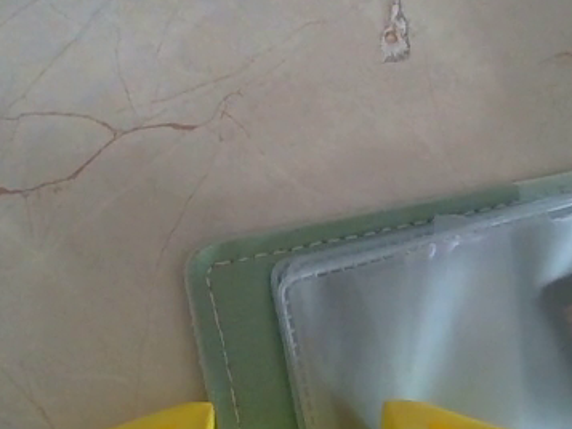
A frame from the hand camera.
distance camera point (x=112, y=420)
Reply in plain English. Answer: Its depth is about 9.4 cm.
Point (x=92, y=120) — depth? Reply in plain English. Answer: Depth: 9.4 cm.
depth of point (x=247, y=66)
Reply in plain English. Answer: About 9.9 cm from the camera.
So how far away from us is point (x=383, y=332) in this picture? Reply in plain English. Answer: 10.2 cm from the camera.
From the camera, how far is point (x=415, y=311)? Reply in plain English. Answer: Maybe 10.3 cm.
